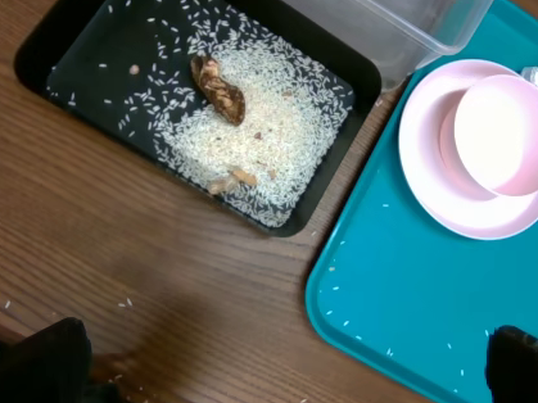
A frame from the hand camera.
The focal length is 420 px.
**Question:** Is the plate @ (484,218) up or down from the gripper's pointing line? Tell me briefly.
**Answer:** Move down.

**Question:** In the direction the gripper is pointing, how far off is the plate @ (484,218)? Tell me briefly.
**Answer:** 29.6 centimeters forward.

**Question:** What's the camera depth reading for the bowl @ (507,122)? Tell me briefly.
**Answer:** That's 43.2 centimeters.

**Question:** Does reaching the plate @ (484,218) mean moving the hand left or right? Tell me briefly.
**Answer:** Right, judging by the image.

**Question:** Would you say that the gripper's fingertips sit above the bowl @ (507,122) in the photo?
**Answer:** No.

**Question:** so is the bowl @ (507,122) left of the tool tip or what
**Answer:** no

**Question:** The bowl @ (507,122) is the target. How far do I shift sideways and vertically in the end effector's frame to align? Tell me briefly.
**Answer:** Go 22.7 centimeters right and 5.0 centimeters down.

